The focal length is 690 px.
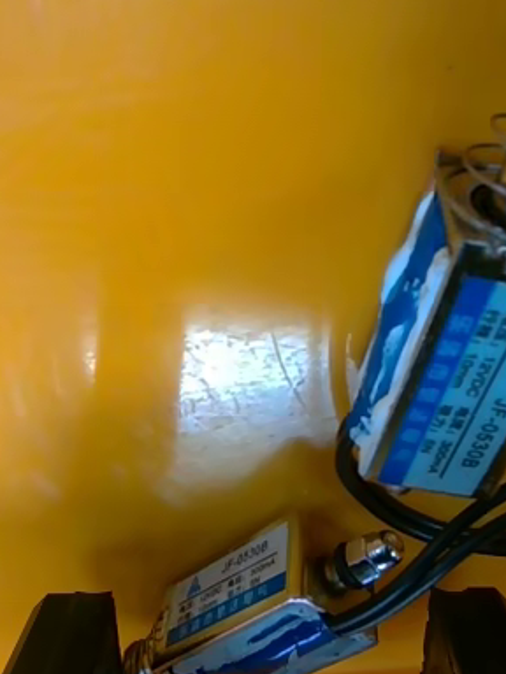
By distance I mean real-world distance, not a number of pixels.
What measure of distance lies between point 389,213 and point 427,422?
0.066ft

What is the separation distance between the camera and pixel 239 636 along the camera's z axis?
0.306ft

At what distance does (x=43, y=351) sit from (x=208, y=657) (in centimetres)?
4.9

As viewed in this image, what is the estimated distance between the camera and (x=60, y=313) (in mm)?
76

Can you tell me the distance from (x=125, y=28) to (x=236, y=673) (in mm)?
84

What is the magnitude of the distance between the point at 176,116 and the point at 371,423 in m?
0.034

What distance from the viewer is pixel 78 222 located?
6.8 centimetres

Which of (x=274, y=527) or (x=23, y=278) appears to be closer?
(x=23, y=278)

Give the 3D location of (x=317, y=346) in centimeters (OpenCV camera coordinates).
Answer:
(0.7, 0.1, 7.7)

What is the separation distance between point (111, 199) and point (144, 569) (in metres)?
0.064

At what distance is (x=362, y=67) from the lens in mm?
57

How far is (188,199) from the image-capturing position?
6.6 centimetres

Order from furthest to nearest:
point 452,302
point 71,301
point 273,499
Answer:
point 273,499
point 71,301
point 452,302

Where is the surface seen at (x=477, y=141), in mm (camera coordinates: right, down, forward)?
(20, -18, 60)

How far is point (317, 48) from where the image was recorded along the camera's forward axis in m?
0.056

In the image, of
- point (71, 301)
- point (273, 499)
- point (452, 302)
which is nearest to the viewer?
point (452, 302)

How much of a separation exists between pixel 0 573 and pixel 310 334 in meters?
0.068

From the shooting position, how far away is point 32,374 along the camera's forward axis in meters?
0.082

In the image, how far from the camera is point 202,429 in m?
0.087

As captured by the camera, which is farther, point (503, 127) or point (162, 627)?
point (162, 627)

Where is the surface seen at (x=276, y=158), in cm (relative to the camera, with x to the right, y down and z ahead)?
(0.2, -1.6, 6.3)

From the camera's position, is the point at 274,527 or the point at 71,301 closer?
the point at 71,301

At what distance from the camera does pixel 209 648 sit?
0.315 ft
